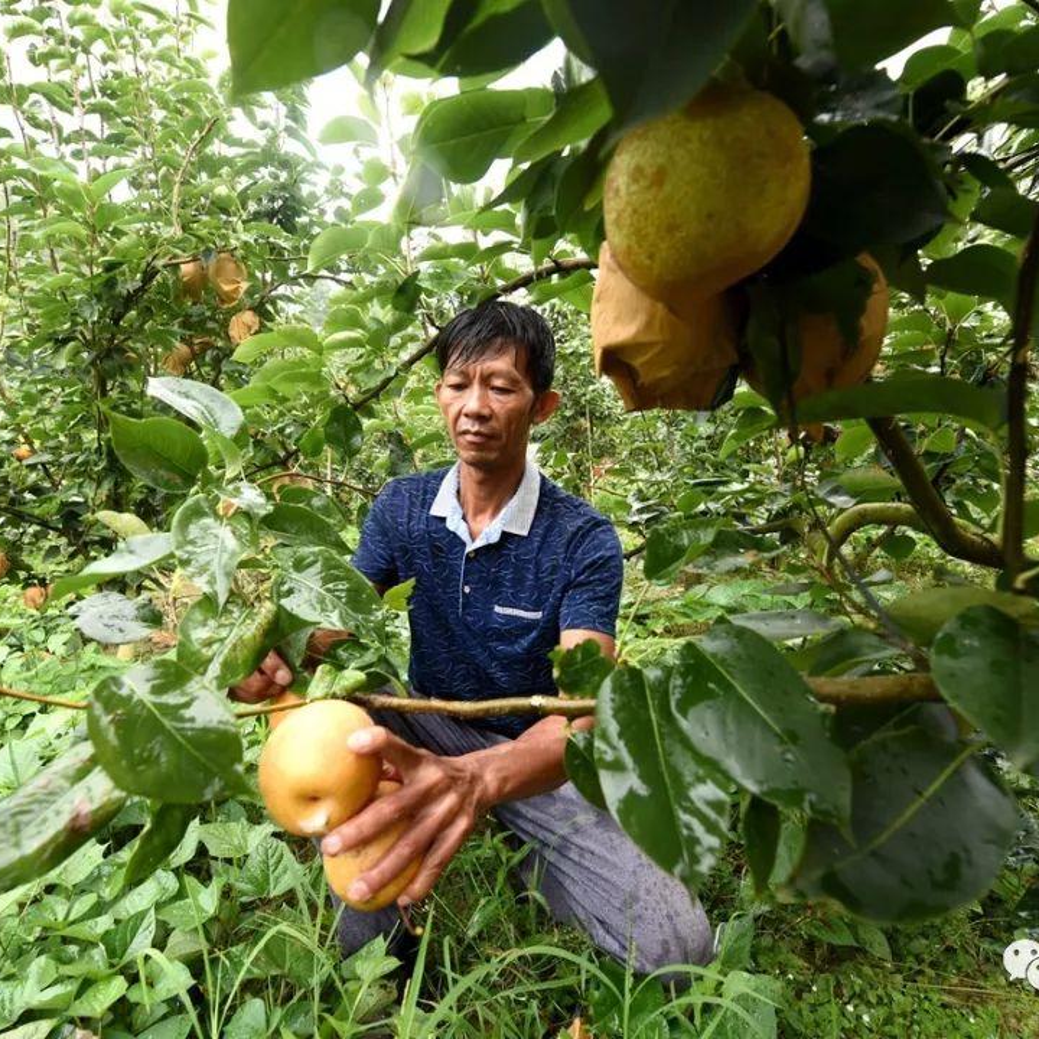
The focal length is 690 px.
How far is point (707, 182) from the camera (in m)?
0.277
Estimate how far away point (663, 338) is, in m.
0.375
